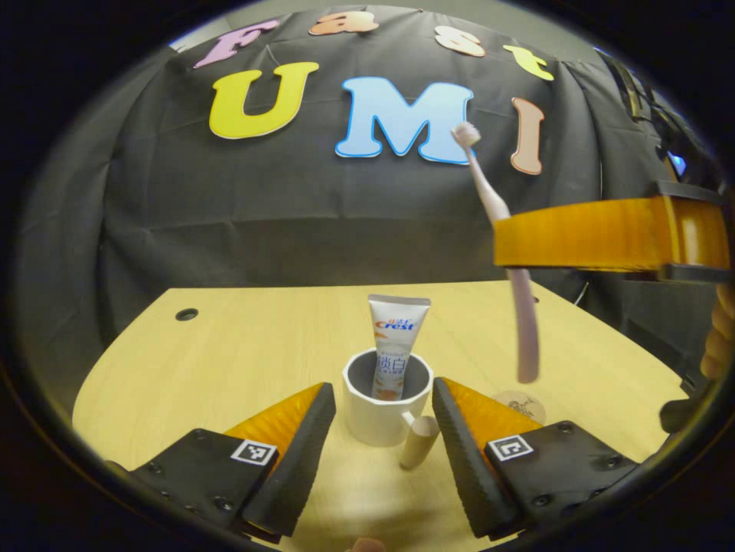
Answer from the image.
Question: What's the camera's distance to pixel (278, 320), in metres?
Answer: 0.466 metres

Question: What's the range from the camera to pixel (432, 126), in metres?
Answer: 0.561 metres

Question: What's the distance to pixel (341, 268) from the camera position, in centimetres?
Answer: 70.3 centimetres

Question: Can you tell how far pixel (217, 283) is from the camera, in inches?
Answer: 26.4 inches

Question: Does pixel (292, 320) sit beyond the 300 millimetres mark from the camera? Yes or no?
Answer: yes

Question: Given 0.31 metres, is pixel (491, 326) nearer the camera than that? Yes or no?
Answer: no

